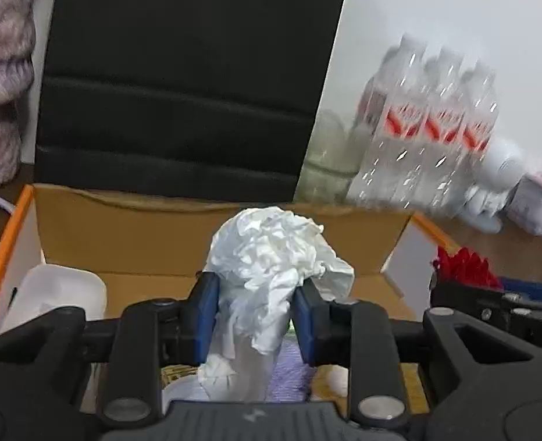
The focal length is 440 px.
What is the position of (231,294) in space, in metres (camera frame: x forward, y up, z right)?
(0.136, -0.024, -0.012)

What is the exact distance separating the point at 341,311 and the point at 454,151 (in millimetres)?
496

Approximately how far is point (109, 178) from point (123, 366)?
333mm

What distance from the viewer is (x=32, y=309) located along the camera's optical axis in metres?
0.165

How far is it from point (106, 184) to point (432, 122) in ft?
1.252

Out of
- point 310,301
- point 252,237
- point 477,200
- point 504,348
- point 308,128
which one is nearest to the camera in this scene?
point 504,348

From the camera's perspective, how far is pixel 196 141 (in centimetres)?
38.6

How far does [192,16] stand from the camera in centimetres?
33.4

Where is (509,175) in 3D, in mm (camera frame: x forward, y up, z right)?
(552, 57, 340)

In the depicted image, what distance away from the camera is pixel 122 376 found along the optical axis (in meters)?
0.070

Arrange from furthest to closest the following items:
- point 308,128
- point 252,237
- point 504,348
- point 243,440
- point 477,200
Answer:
point 477,200 → point 308,128 → point 252,237 → point 504,348 → point 243,440

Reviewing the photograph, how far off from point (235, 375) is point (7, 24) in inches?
13.76

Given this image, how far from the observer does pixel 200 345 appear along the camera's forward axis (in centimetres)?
9.8

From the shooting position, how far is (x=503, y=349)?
0.263 ft

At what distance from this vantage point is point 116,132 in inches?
14.23

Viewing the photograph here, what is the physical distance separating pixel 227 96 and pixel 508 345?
33.4cm

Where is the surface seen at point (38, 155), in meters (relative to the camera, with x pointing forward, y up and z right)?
(0.345, 0.054, -0.207)

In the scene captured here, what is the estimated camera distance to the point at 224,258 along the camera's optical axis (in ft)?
0.459

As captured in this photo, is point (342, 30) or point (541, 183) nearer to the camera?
point (342, 30)

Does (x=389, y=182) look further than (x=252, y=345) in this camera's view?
Yes

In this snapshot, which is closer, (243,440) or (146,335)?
(243,440)

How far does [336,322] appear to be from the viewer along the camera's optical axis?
10.5cm

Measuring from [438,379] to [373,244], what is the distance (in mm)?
314
